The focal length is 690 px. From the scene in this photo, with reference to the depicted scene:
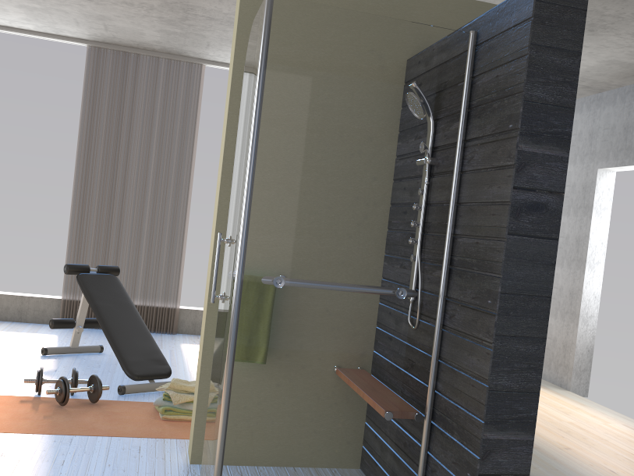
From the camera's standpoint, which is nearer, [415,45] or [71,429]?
[415,45]

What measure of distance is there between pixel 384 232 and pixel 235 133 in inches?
42.5

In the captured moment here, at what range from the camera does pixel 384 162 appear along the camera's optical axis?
269 cm

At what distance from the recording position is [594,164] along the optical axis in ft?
20.8

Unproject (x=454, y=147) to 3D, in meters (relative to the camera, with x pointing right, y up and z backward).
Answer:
(0.55, 0.36, -2.75)

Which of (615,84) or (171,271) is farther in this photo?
(171,271)

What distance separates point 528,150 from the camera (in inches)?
93.0

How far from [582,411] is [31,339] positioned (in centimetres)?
468

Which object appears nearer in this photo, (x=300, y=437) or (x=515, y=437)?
(x=515, y=437)

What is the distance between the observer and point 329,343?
2663 mm

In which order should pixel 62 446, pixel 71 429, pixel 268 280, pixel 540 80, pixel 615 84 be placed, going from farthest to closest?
1. pixel 615 84
2. pixel 71 429
3. pixel 62 446
4. pixel 268 280
5. pixel 540 80

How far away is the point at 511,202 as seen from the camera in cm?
236

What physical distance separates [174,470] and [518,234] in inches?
79.0

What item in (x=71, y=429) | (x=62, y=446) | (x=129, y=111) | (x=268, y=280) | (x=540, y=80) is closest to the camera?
(x=540, y=80)

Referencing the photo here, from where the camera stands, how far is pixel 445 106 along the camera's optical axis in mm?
2733

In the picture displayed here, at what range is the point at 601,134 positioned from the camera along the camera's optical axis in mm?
6279

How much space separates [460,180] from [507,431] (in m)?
0.99

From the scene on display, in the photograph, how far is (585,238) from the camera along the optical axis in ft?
20.8

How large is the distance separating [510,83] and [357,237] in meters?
0.79

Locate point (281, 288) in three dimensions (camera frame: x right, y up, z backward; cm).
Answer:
(-13, -19, -261)

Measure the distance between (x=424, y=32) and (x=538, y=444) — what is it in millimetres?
2932

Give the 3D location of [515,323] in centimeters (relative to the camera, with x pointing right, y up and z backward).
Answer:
(69, -30, -238)

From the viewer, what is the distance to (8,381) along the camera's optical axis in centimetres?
456
